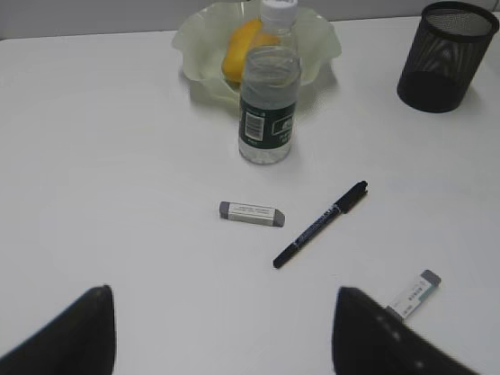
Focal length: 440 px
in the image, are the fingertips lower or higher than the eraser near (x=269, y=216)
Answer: Lower.
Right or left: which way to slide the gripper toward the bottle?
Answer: Right.
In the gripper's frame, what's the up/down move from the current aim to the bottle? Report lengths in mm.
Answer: Up 36 millimeters.
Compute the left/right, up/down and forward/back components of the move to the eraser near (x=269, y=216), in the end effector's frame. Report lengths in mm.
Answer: Right 51 millimeters, down 95 millimeters, forward 300 millimeters.
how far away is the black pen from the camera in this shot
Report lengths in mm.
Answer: 442 millimeters.
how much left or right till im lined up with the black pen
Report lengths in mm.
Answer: Right 125 millimeters.
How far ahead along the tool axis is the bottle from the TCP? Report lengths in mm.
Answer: 326 millimeters.
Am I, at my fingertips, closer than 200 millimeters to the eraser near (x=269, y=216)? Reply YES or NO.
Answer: NO.
